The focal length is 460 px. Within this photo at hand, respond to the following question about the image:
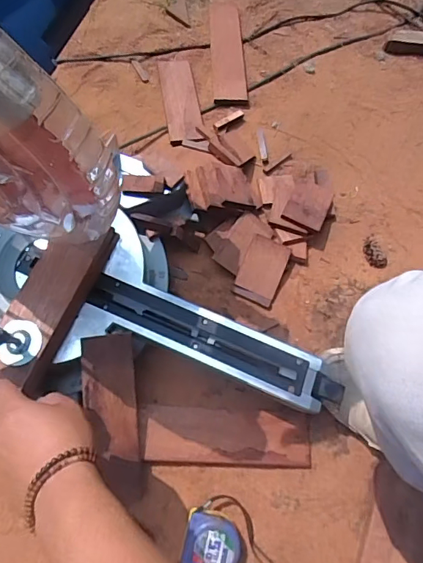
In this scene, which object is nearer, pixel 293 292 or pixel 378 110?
pixel 293 292

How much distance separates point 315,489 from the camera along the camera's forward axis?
66.5cm

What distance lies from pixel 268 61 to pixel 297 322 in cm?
53.7

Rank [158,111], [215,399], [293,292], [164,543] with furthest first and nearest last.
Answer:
[158,111] > [293,292] > [215,399] > [164,543]

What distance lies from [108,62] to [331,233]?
54.4 cm

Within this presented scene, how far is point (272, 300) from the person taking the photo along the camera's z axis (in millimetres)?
737

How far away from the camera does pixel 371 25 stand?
943 millimetres

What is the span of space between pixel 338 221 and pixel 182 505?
482mm

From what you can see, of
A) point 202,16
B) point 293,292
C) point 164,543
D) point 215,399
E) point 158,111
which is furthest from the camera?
point 202,16

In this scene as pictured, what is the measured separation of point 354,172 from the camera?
0.811m

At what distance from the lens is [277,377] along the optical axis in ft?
2.055

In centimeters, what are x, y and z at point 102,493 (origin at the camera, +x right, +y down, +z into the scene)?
(-8.0, 14.8, 35.7)

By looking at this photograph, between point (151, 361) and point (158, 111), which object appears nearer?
point (151, 361)

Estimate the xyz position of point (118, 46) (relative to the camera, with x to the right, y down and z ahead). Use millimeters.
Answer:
(-190, -484, 861)

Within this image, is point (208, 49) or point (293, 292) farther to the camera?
point (208, 49)

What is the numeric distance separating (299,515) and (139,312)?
1.084 feet

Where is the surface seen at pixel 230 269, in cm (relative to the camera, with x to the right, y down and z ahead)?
(2.9, -2.4, 73.0)

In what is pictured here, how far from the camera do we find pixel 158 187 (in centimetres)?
66.6

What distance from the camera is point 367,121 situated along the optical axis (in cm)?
84.9

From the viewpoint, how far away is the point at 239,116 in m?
0.815

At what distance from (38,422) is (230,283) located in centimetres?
39.7

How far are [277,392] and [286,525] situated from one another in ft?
0.557

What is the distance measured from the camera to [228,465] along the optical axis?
64.6 cm
